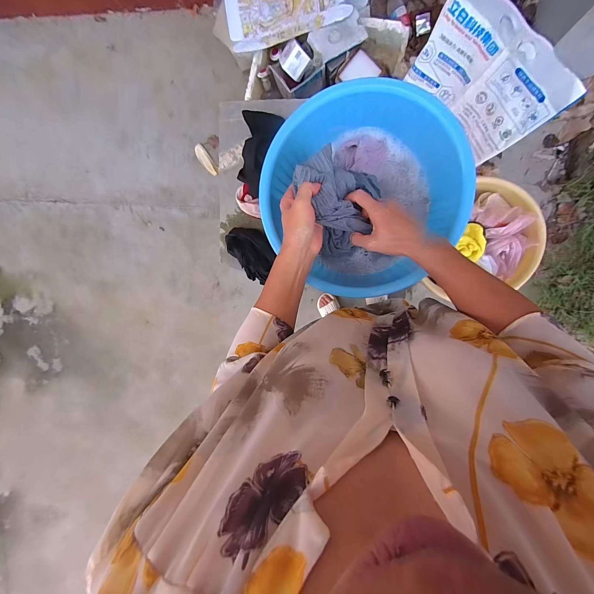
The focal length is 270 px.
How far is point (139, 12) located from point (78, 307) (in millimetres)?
1730

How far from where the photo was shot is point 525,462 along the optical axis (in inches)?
7.07

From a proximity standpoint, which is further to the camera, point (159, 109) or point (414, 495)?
point (159, 109)

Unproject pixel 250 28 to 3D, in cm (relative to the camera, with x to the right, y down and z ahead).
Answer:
(-18.2, -104.7, 107.1)

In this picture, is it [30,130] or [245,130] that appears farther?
[30,130]

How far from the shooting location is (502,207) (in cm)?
85.5

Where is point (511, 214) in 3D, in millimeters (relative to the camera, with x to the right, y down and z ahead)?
(660, -254, 843)

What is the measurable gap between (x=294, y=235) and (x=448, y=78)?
68.0 centimetres

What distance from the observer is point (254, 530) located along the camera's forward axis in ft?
0.552

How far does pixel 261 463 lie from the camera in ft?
0.683

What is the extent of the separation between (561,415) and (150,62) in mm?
2098

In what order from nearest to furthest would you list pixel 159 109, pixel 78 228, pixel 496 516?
pixel 496 516 → pixel 159 109 → pixel 78 228

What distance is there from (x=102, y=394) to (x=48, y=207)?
4.150 ft

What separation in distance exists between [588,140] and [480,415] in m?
1.736

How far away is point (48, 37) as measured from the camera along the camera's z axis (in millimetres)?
1475

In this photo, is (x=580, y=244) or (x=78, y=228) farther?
(x=78, y=228)

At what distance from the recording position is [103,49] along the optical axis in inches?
57.33

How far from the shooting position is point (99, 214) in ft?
5.520

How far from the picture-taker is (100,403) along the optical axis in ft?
6.412

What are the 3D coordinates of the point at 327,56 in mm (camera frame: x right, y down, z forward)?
(114, -901, 1028)

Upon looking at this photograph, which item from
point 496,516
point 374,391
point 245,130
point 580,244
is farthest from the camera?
point 580,244

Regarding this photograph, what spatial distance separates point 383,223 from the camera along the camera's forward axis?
0.431 meters

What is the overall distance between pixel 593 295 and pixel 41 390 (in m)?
3.257
